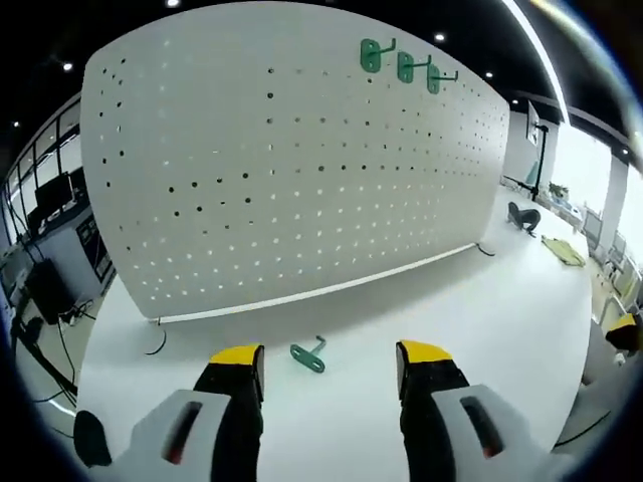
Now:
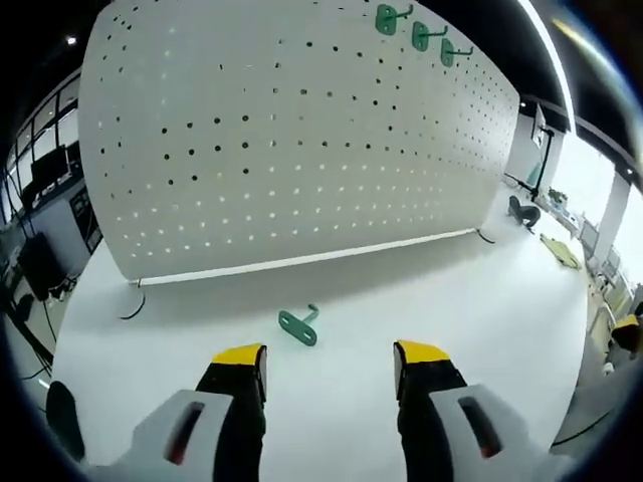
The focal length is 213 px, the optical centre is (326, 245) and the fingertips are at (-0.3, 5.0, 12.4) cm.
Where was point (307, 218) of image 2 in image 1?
[310, 259]
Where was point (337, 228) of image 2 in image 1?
[338, 264]
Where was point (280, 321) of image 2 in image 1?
[292, 354]
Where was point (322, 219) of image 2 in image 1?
[323, 258]
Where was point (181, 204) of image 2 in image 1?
[194, 253]
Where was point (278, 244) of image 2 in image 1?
[285, 283]
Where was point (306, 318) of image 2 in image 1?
[314, 349]
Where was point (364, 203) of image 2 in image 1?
[362, 239]
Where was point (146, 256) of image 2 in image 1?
[164, 298]
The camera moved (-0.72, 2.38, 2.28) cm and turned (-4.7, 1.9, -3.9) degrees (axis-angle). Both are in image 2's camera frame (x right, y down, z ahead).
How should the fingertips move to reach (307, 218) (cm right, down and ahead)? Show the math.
Same point in image 1: (310, 259)
Lens distortion: small
With the camera's turn undone = (310, 259) rotated by (4.7, -1.9, 3.9) degrees = (303, 240)
Shift in y = 240 - 218 = 22 px
Pixels from centre = 240 - 245 = -5 px
Depth = (focal length * move down - pixels from centre * move ahead) / shift = (213 * 2.38 - (-5) * 2.28) / 22 = (506.94 - (-11.4)) / 22 = 518.34 / 22 = 23.6 cm
Right of the camera = (x - centre x) * depth / focal length = (307 - 326) * 23.6 / 213 = -2.1 cm
Down from the camera = (y - centre y) * depth / focal length = (218 - 245) * 23.6 / 213 = -3.0 cm
From the fingertips = (right, down, depth) - fingertips = (-2.1, -3.0, 23.6) - (-0.3, 5.0, 12.4) = (-1.8, -8.0, 11.2) cm
Between the fingers? no
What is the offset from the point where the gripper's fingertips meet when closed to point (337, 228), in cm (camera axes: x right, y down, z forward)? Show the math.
Same point in image 1: (338, 264)
Lens distortion: small
With the camera's turn undone = (338, 264) rotated by (4.7, -1.9, 3.9) degrees = (330, 247)
Shift in y = 247 - 228 = 19 px
Pixels from centre = 247 - 245 = 2 px
Depth = (focal length * move down - pixels from centre * move ahead) / shift = (213 * 2.38 - 2 * 2.28) / 19 = (506.94 - 4.56) / 19 = 502.38 / 19 = 26.4 cm
Right of the camera = (x - centre x) * depth / focal length = (337 - 326) * 26.4 / 213 = 1.4 cm
Down from the camera = (y - centre y) * depth / focal length = (228 - 245) * 26.4 / 213 = -2.1 cm
From the fingertips = (right, down, depth) - fingertips = (1.4, -2.1, 26.4) - (-0.3, 5.0, 12.4) = (1.7, -7.1, 14.0) cm
Between the fingers? no
